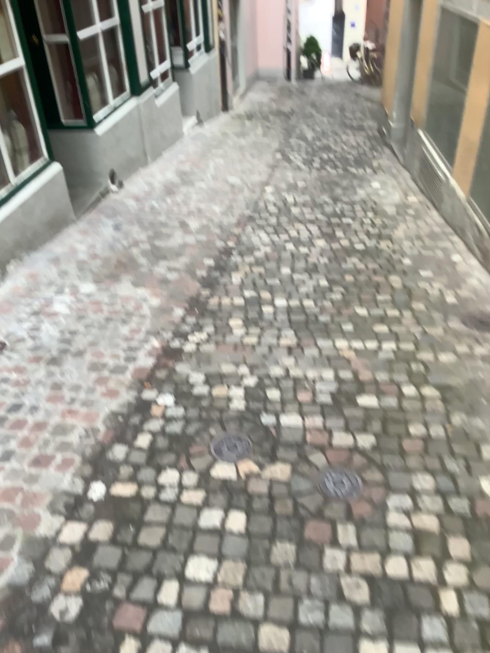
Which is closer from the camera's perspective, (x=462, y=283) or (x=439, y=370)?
(x=439, y=370)

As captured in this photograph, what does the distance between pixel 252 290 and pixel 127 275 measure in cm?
94

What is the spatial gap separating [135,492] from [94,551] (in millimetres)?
284

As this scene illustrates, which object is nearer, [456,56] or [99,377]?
[99,377]

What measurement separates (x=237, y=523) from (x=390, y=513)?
0.57m

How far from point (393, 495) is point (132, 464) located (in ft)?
3.46

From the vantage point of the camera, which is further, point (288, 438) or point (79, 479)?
point (288, 438)

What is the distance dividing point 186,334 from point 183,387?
520 mm

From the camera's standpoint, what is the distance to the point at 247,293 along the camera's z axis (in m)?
3.65

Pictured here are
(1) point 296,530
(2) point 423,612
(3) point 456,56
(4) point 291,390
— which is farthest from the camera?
(3) point 456,56

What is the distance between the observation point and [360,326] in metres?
3.24

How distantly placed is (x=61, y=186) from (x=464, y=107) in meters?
3.36

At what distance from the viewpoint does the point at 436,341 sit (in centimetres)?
311

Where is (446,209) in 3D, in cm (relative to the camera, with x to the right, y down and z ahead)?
(177, -96, 473)

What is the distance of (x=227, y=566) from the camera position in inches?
70.0

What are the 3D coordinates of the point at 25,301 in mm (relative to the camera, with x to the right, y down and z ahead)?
(-1403, -119, 3484)

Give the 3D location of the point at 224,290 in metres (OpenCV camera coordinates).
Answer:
(-0.13, -0.20, 3.70)

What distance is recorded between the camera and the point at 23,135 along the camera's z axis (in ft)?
14.0

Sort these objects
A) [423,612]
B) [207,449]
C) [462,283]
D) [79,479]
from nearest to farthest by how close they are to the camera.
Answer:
1. [423,612]
2. [79,479]
3. [207,449]
4. [462,283]

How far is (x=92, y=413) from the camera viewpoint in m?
2.55

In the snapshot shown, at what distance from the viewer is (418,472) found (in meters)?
2.19

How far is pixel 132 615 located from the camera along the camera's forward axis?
1.73 m

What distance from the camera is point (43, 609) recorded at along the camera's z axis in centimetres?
173
